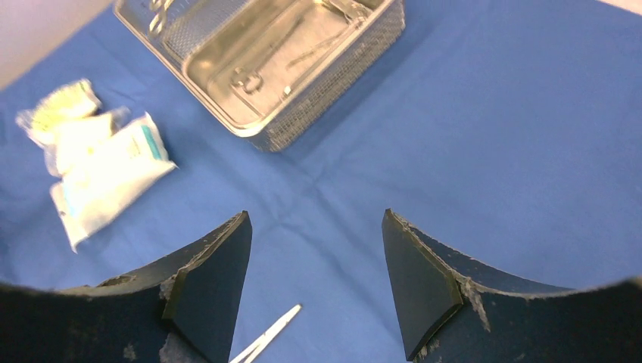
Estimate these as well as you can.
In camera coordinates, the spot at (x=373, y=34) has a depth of 35 cm.
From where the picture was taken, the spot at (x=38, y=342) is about 4 cm away.
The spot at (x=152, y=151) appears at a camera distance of 39 cm.
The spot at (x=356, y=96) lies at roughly 38 cm from the camera.
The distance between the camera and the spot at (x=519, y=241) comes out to 28 cm.
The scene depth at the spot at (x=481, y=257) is 29 cm.
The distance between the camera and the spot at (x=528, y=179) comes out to 30 cm.
